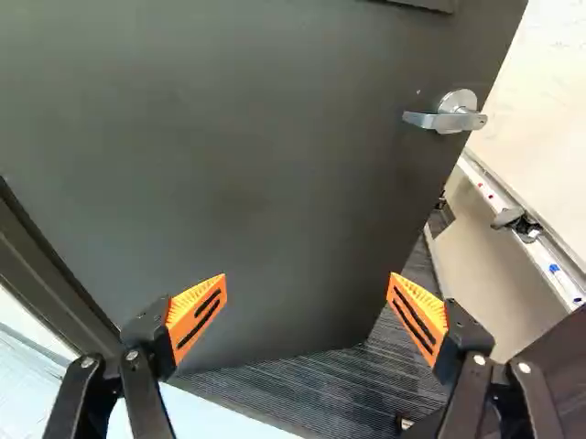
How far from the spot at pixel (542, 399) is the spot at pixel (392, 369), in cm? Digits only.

108.4

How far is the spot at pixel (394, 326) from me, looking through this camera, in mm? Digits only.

1116

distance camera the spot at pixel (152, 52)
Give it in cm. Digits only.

30.2

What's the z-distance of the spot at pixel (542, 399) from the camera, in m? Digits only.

0.083

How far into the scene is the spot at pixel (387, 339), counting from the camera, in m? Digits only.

1.062

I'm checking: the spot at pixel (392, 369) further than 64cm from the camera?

Yes.

